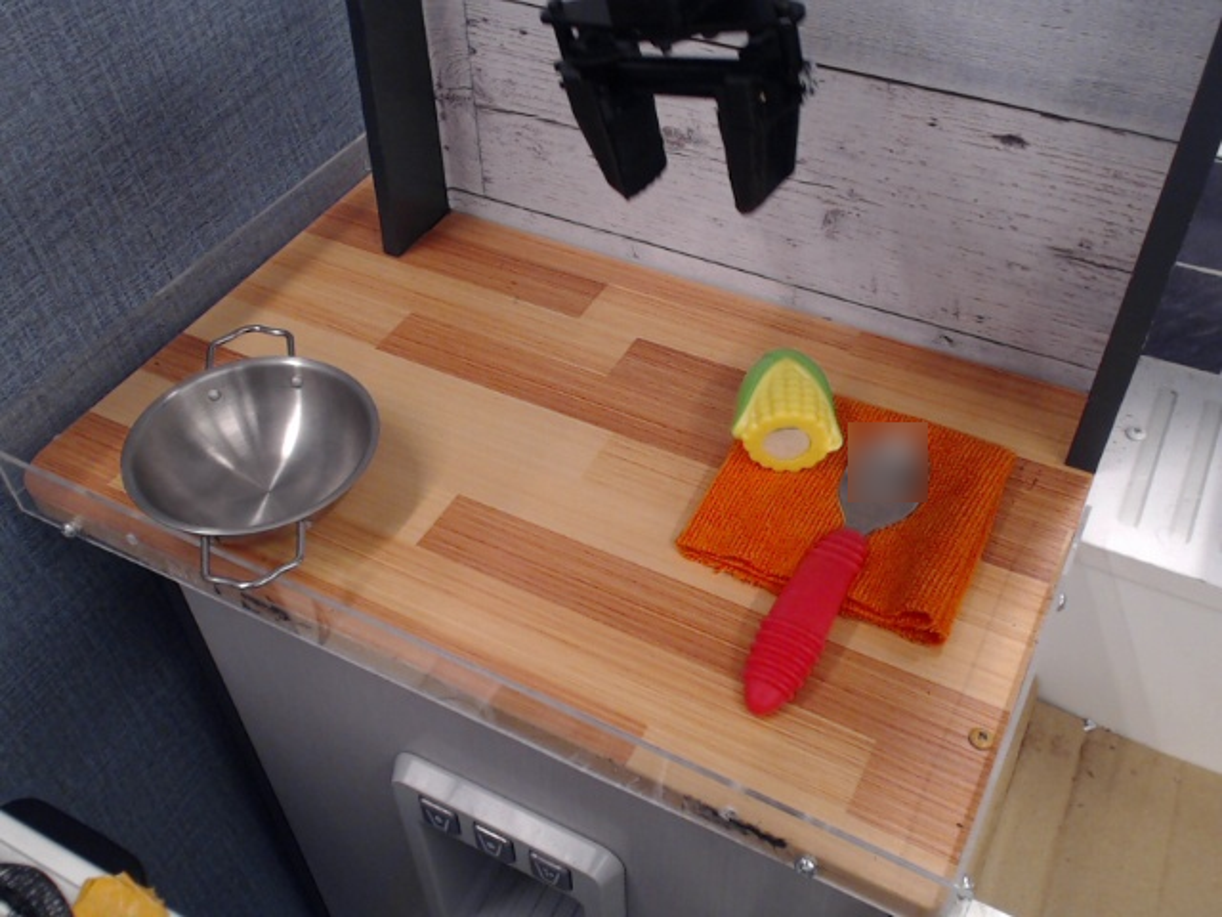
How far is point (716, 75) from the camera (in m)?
0.377
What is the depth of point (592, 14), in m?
0.394
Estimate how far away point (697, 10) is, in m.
0.371
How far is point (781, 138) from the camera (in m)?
0.397
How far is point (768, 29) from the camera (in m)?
0.351
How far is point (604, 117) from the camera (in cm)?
41.0
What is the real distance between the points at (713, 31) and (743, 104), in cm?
2.4
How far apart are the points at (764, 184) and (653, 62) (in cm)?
5.7
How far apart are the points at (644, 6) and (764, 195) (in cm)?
7.2
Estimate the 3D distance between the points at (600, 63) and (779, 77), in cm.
7.4
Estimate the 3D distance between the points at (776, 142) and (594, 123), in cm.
6.5
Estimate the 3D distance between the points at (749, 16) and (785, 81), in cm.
2.2
